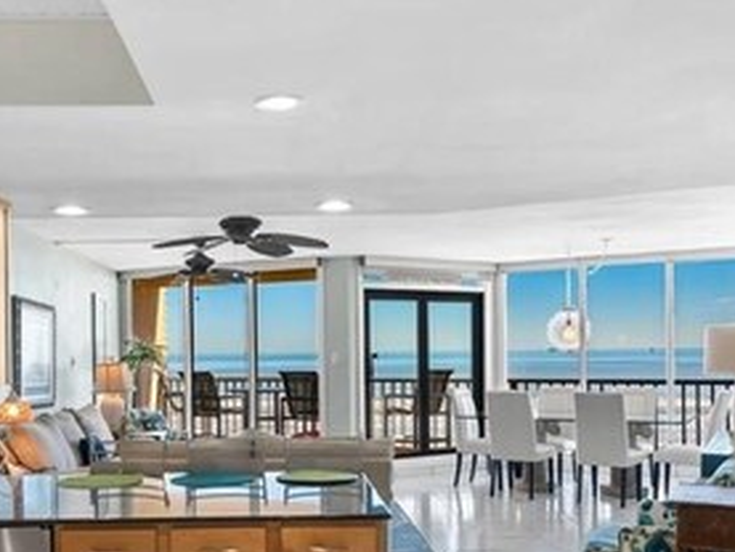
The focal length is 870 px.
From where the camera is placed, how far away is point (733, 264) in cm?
918

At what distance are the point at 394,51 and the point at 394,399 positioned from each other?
25.8ft

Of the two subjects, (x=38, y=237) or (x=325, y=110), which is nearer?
(x=325, y=110)

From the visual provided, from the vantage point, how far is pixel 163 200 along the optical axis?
3807 millimetres

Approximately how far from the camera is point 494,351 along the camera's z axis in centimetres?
999

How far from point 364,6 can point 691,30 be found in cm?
72

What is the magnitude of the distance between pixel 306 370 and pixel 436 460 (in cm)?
179

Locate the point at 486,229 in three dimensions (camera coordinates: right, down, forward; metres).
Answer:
(1.00, -0.38, 7.63)

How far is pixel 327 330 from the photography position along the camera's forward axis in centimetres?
918

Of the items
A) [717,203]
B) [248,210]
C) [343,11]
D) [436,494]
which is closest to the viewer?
[343,11]

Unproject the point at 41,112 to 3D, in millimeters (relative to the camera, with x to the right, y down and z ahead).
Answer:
(-911, -449, 2392)

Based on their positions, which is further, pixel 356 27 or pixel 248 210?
pixel 248 210

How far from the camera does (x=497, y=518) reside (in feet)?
23.3

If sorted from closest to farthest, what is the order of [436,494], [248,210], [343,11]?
[343,11] < [248,210] < [436,494]

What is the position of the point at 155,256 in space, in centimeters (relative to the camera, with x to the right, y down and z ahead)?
(-214, -19, 859)

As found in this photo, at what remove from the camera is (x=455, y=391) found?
926 cm

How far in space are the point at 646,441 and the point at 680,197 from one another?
3023mm

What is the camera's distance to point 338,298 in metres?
9.20

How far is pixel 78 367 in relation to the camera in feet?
26.7

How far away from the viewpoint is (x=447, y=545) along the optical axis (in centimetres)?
614

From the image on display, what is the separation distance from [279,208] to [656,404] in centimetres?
555

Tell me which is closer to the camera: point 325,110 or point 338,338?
point 325,110

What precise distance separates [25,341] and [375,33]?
5.34 metres
